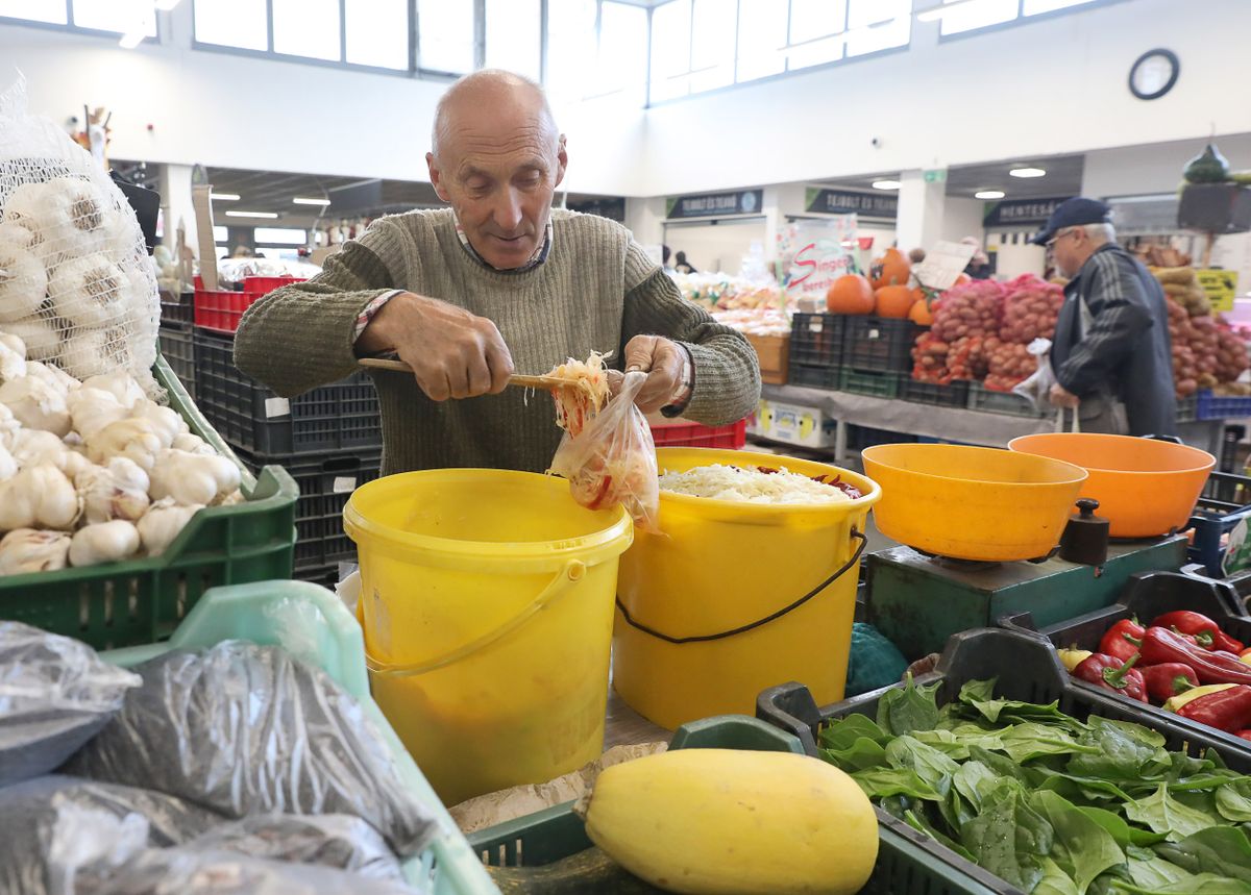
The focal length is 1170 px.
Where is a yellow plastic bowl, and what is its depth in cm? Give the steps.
Pixel: (971, 499)
Edges: (865, 474), (1071, 508)
Size in the image = √((1071 - 865)² + (508 - 474)²) = 209 px
Real size ≈ 26.4 cm
Distance = focal length · real size / size in the image = 1170 · 26.4 / 209 = 147.8 cm
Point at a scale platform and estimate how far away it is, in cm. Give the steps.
Pixel: (996, 590)
Edges: (865, 607), (1183, 563)
Size in the image = √((1183 - 865)² + (607 - 563)²) = 321 px
Real size ≈ 42.4 cm
Distance = focal length · real size / size in the image = 1170 · 42.4 / 321 = 154.5 cm
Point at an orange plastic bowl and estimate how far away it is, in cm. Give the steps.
Pixel: (1131, 477)
Edges: (1013, 440), (1196, 498)
Size in the image = √((1196 - 1013)² + (498 - 440)²) = 192 px
Real size ≈ 28.3 cm
Distance = focal length · real size / size in the image = 1170 · 28.3 / 192 = 172.5 cm
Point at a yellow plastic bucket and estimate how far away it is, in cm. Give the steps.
Pixel: (488, 621)
Edges: (458, 469), (518, 781)
Size in the image = √((518 - 458)² + (781 - 469)²) = 318 px
Real size ≈ 30.6 cm
Distance = focal length · real size / size in the image = 1170 · 30.6 / 318 = 112.6 cm
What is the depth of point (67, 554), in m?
0.926
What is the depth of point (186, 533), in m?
0.934
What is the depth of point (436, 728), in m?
1.127
